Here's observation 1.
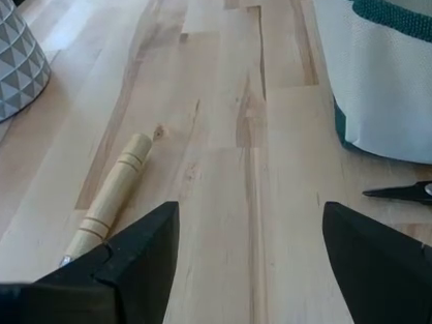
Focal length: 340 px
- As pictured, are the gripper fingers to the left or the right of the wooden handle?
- Right.
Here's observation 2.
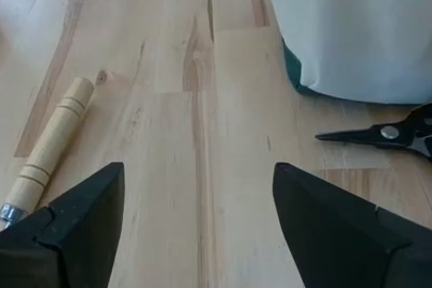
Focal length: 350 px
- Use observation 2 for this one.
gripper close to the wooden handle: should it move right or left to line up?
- Left.
